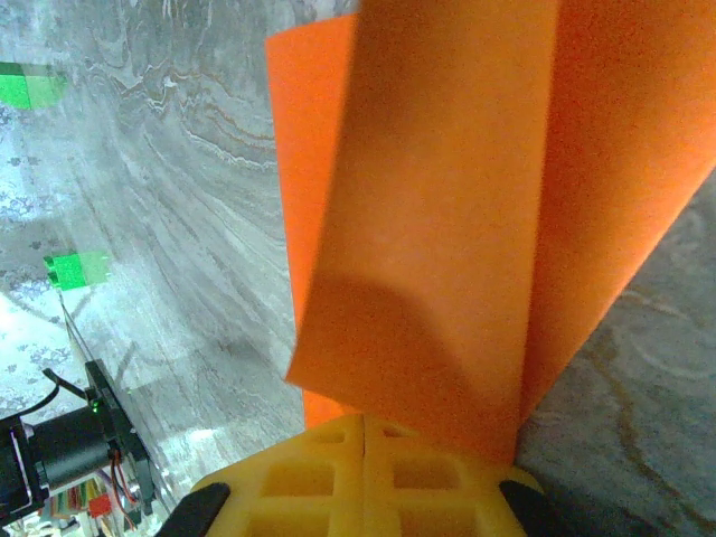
1. Would you say point (68, 483) sits under 25 cm away from the camera? (Y/N)
N
2. Would you say point (344, 397) sits under 6 cm away from the camera? (Y/N)
N
3. Would you say point (424, 39) sits under 8 cm away from the camera? (Y/N)
Y
4. Would you say point (374, 387) sits under 16 cm away from the camera? (Y/N)
Y
5. Would you say point (471, 451) sits under 10 cm away from the camera? (Y/N)
Y
6. Would you say point (599, 153) sits under 2 cm away from the camera? (Y/N)
N
7. the depth at point (73, 126)? Give it in cm. A rough figure will do.
The camera depth at point (73, 126) is 28 cm.
